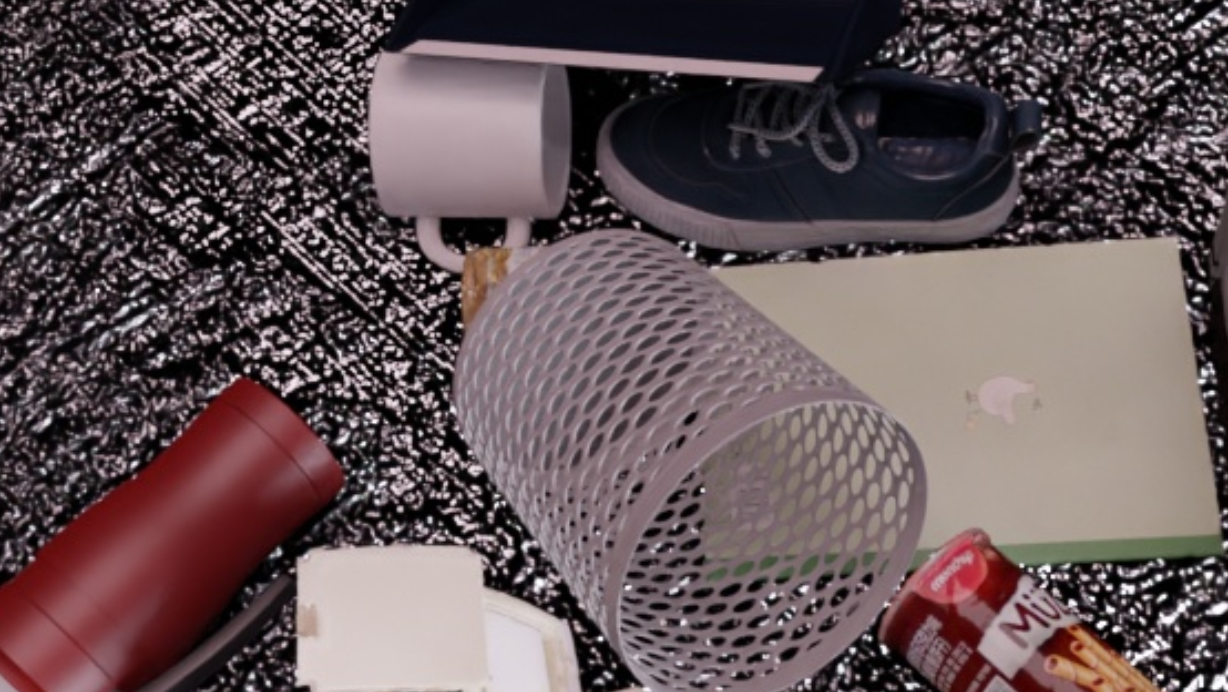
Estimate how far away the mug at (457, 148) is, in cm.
108.8
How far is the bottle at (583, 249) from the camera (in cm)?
105.2
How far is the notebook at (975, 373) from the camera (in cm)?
102.8
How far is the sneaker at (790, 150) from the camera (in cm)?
106.4
